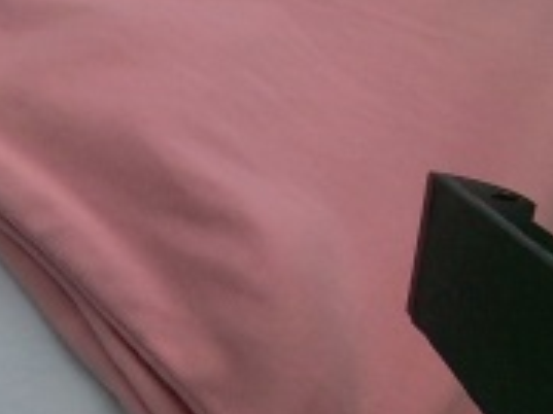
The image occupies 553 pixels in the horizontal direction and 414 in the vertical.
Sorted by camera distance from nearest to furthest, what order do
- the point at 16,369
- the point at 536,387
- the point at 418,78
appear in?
the point at 536,387 → the point at 16,369 → the point at 418,78

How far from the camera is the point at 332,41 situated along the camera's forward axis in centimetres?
22.6

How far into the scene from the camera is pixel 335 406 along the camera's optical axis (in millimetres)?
127

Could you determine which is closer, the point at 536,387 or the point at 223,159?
the point at 536,387

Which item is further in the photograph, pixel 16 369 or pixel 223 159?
pixel 223 159

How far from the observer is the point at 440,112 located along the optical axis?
0.223 metres

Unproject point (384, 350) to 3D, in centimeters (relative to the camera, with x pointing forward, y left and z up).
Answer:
(16.0, -2.3, -3.3)

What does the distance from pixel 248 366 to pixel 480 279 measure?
5.1 centimetres

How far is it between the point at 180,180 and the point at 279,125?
1.87 inches

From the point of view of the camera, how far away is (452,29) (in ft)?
0.821

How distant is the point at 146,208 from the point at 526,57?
0.518ft

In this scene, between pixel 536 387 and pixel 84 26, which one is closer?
pixel 536 387

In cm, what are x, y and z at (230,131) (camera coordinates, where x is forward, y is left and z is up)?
(18.2, 1.3, 2.0)

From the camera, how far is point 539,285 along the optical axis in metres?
0.086

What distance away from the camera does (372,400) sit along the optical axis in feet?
0.460

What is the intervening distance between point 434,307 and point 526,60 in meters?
0.171

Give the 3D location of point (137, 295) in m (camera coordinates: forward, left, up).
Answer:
(0.142, 0.030, -0.019)

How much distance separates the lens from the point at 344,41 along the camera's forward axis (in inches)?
8.99

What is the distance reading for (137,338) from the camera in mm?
137

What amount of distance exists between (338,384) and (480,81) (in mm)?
140

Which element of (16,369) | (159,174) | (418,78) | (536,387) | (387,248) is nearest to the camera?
(536,387)

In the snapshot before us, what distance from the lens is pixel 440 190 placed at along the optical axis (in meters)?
0.105

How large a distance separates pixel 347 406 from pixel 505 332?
1.87 inches
